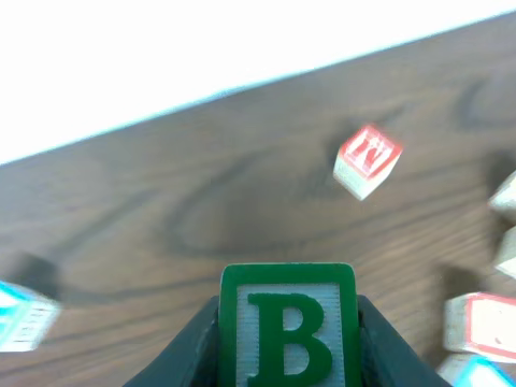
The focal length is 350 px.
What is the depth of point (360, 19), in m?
0.270
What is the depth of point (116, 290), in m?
0.224
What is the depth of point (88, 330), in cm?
21.5
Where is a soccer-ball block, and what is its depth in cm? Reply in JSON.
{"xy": [488, 318], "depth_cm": 18.6}
